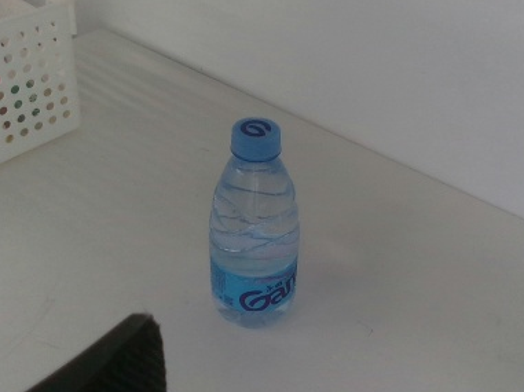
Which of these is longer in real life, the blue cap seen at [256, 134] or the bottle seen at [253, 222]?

The bottle

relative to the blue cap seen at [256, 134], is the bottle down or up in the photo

Down

